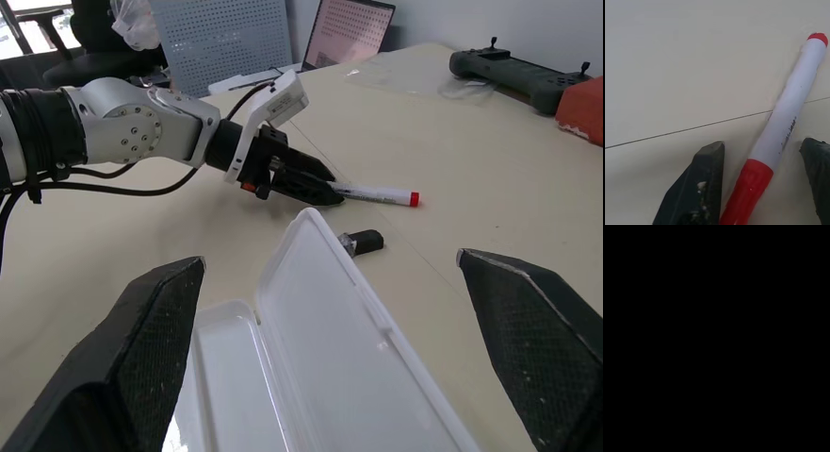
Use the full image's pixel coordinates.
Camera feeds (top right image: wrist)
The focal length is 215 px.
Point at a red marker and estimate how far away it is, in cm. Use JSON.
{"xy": [788, 126], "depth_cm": 10.4}
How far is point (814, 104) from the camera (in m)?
0.123
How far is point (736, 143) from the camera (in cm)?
10.8
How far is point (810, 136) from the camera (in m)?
0.113
